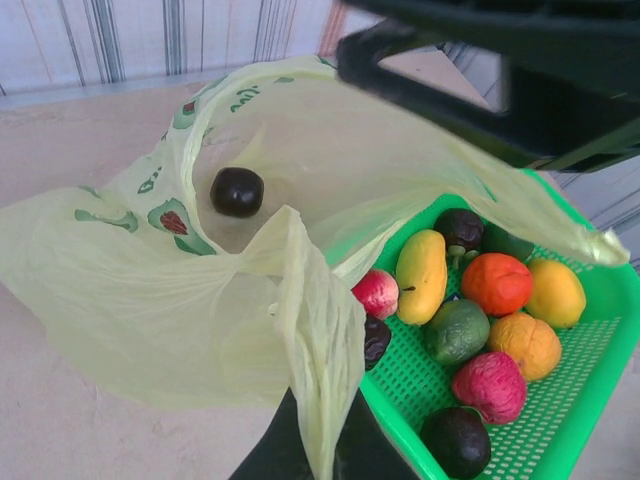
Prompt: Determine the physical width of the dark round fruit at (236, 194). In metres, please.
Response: Approx. 0.054 metres.

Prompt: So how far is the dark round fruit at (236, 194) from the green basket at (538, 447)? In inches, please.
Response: Approx. 14.5 inches.

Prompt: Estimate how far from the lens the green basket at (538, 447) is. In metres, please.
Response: Approx. 0.336 metres.

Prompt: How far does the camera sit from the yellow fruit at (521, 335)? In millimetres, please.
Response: Approx. 406 millimetres.

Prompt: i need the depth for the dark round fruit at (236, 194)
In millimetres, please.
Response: Approx. 414 millimetres.

